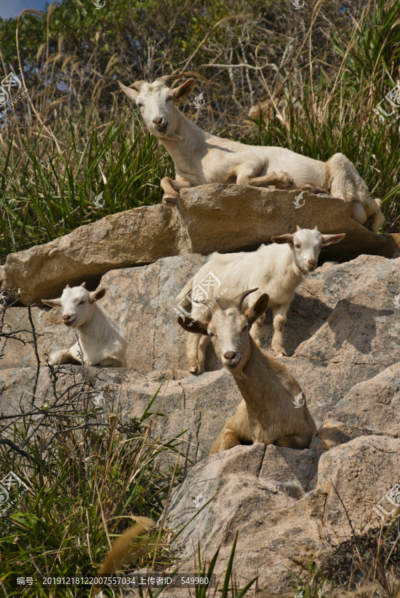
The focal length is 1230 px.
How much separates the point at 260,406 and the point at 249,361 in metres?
0.38

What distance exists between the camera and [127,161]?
1805cm

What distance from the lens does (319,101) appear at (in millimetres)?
21750

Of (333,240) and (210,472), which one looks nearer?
(210,472)

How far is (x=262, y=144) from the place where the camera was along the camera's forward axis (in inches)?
723

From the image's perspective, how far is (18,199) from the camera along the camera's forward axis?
18.2 metres

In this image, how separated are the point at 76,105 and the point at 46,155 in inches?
283

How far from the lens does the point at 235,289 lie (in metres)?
13.5

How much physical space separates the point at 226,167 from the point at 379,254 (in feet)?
8.04

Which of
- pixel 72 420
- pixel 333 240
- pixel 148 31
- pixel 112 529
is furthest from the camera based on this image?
pixel 148 31

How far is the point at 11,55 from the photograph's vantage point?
28359 millimetres

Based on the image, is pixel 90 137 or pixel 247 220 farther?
pixel 90 137

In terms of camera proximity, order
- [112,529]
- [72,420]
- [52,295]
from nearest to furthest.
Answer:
[112,529] < [72,420] < [52,295]

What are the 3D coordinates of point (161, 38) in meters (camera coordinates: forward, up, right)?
(29.20, 6.19, -0.91)

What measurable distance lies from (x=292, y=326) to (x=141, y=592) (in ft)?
22.9

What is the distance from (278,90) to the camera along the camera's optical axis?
1803cm

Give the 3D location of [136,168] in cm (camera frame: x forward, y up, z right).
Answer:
(1767, 187, -91)

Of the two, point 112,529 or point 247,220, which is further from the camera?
point 247,220

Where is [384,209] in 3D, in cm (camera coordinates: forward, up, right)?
(1734, 126, 260)

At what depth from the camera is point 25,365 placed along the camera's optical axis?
13492mm

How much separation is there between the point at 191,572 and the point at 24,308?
9.24 meters

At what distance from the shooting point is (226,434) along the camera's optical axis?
403 inches

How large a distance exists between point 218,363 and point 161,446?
392 cm
